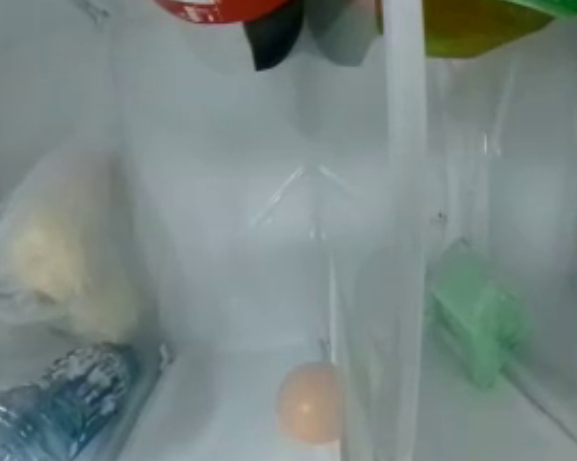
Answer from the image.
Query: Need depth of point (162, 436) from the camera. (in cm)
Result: It's about 24.0 cm away.
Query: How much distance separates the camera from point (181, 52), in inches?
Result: It's 13.2 in away.
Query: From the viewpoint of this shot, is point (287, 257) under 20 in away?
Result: Yes.
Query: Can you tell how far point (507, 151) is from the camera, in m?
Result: About 0.327 m from the camera.
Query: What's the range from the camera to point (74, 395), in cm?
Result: 20.8 cm or so.
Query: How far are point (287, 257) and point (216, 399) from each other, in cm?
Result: I get 16.6 cm.
